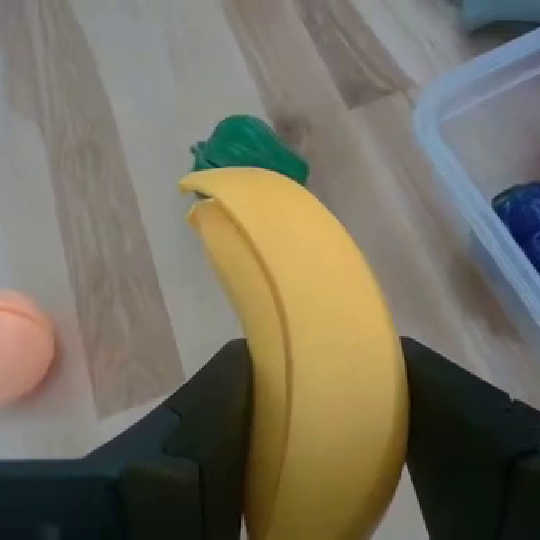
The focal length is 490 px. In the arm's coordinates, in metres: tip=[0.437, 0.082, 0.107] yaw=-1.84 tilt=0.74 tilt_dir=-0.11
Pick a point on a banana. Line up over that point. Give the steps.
Banana: at (327, 437)
Spot straight below the gripper: (322, 355)
Error right in the picture ≈ 0.001 m
Error up in the picture ≈ -0.018 m
Picture right, in the arm's axes = (cos(yaw), sin(yaw)) = (cos(-1.84), sin(-1.84)) = (-0.266, -0.964)
Picture up, in the arm's axes = (-sin(yaw), cos(yaw)) = (0.964, -0.266)
Move = error right × picture right + error up × picture up = 0.001 × (-0.266, -0.964) + (-0.018) × (0.964, -0.266) = (-0.018, 0.004) m
Target = tip + move = (0.437, 0.082) + (-0.018, 0.004) = (0.419, 0.086) m
Length of the move = √((-0.018)² + 0.004²) = 0.018 m
Lined up before moving (within 0.02 m)? 0.018 < 0.02, so yes
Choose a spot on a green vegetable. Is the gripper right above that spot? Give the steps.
Green vegetable: at (245, 144)
Spot straight below the gripper: (322, 355)
Error right in the picture ≈ -0.038 m
Error up in the picture ≈ 0.117 m
Picture right, in the arm's axes = (cos(yaw), sin(yaw)) = (cos(-1.84), sin(-1.84)) = (-0.266, -0.964)
Picture up, in the arm's axes = (-sin(yaw), cos(yaw)) = (0.964, -0.266)
Move = error right × picture right + error up × picture up = -0.038 × (-0.266, -0.964) + 0.117 × (0.964, -0.266) = (0.123, 0.006) m
Target = tip + move = (0.437, 0.082) + (0.123, 0.006) = (0.560, 0.088) m
Length of the move = √(0.123² + 0.006²) = 0.123 m
Lined up (within 0.02 m)? 0.123 ≥ 0.02, so no
